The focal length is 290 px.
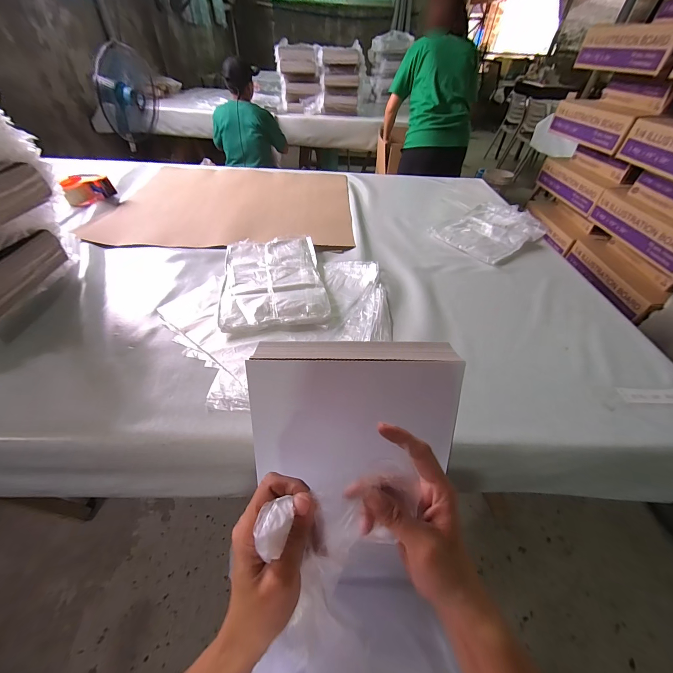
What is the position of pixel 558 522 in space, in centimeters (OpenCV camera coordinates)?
(82.0, 68.7, 108.5)

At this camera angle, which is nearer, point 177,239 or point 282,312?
point 282,312

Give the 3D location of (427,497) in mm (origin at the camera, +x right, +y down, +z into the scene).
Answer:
(73, 129, 235)

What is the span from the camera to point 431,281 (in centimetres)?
72.2

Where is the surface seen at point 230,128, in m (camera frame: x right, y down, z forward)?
(-0.609, -1.198, 1.689)

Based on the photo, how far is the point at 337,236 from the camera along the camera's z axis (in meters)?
0.872

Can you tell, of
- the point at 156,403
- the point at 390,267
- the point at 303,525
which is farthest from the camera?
the point at 390,267

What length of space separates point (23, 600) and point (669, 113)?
105.96 inches

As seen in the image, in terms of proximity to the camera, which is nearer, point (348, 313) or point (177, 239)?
point (348, 313)

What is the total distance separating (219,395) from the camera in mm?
487

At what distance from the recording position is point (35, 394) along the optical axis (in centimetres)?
51.3

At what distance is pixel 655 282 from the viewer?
3.853 feet

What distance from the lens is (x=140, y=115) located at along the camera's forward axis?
5.492 feet

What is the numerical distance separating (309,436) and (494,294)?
580mm

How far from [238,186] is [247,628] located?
1.194 meters

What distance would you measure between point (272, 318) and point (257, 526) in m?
0.439

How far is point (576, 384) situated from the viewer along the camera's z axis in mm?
535

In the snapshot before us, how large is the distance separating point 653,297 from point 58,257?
1947mm

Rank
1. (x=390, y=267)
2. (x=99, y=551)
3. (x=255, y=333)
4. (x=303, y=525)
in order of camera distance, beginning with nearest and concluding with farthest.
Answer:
(x=303, y=525)
(x=255, y=333)
(x=390, y=267)
(x=99, y=551)

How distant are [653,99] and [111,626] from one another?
2.568 m

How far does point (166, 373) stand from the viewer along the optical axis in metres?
0.514

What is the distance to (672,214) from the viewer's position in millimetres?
1064

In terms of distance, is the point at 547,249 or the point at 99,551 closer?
the point at 547,249
